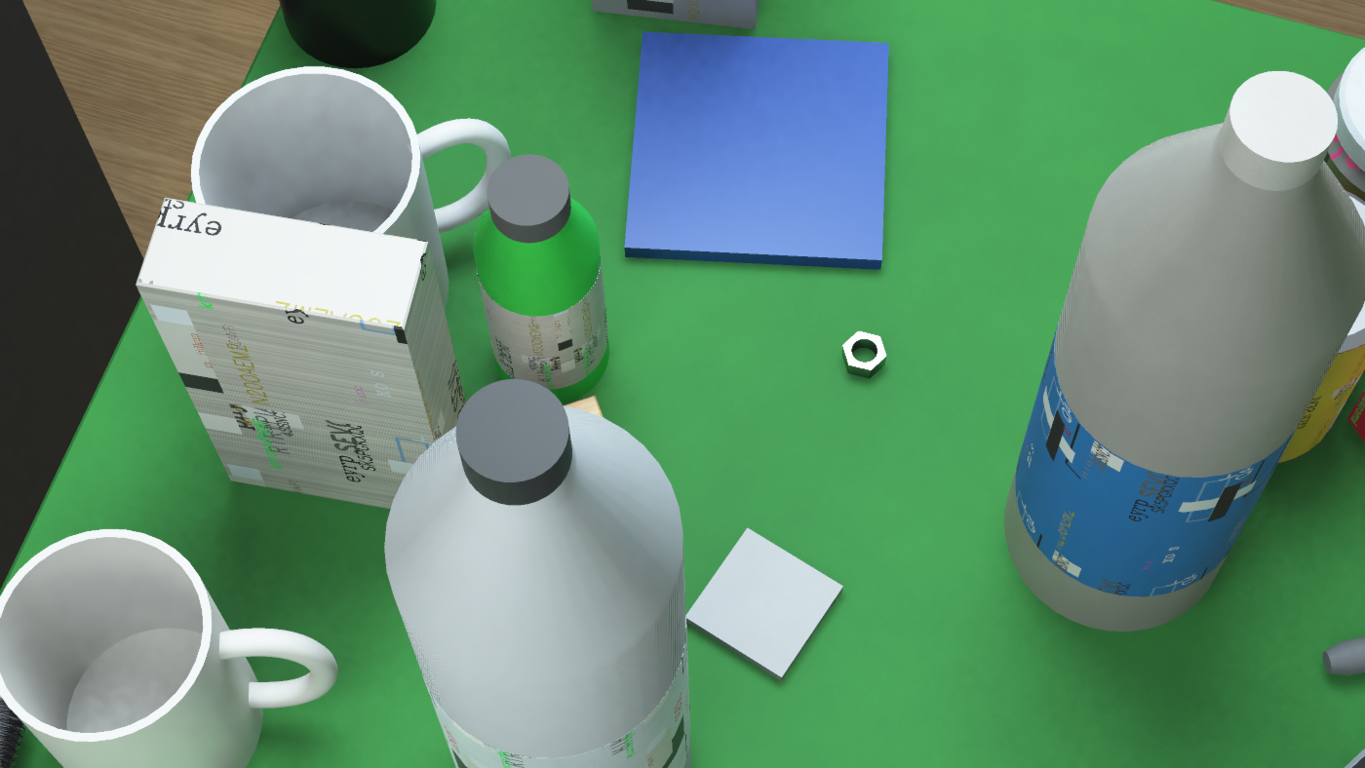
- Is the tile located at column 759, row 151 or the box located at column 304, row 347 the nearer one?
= box
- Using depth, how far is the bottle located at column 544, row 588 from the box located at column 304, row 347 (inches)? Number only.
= 8.0
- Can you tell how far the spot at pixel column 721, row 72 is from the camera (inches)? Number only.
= 40.2
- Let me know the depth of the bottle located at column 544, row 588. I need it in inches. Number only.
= 25.5
